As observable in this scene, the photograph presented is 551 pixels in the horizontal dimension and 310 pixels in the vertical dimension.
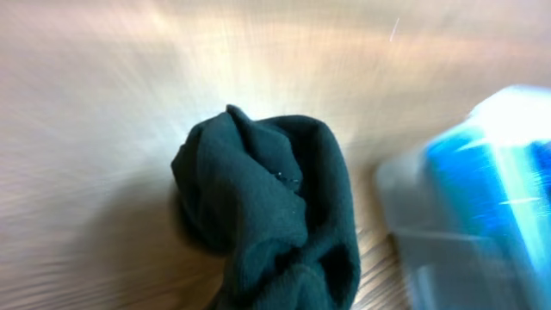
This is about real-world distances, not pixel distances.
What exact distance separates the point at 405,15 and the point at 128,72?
0.39 m

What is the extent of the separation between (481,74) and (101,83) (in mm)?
536

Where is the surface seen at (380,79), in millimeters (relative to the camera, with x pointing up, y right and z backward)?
(96, 131, -352)

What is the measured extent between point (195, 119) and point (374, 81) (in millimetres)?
228

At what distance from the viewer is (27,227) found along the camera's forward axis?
0.18 m

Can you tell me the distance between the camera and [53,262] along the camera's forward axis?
180 mm

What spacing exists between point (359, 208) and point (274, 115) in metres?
0.13

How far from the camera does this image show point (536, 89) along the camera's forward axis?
0.52 metres

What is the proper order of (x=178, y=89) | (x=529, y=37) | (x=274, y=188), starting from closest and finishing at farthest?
(x=274, y=188)
(x=178, y=89)
(x=529, y=37)

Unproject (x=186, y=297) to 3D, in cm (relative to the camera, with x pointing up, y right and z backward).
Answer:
(-10.4, -6.6, -20.4)

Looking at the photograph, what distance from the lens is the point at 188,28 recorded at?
26.5 centimetres

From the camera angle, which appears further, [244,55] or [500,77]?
[500,77]

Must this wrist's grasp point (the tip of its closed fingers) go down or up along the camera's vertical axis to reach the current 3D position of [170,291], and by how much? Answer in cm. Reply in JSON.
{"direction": "down", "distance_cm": 6.5}

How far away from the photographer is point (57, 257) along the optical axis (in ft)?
0.60

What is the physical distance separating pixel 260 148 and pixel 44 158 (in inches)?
7.11

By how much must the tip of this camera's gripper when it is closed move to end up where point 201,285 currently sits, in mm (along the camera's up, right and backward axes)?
(-64, -56, -115)

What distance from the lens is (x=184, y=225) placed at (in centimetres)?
21.7

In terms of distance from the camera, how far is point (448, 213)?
223 millimetres

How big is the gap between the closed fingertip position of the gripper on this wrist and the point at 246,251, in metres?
0.02

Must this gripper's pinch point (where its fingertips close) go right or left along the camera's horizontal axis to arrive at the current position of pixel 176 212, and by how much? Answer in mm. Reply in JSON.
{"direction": "left", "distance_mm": 77}

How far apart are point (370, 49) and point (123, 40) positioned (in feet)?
0.93

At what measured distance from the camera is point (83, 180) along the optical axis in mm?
199

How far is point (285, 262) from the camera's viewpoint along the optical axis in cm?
8.2

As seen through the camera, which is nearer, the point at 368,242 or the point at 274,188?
the point at 274,188

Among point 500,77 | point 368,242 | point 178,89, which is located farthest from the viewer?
point 500,77

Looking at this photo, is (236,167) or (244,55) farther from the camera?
(244,55)

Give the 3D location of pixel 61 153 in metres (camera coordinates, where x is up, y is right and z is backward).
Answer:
(0.002, -0.154, -0.198)
